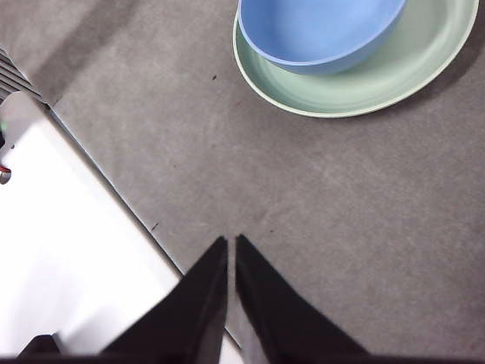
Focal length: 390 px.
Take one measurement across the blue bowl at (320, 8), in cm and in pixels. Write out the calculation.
Actual size ~ 13.2 cm
Edges: (239, 11), (401, 11)
Size in the image = 401 - 239 = 162 px
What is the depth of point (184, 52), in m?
0.42
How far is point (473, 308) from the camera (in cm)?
25.2
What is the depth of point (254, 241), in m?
0.32
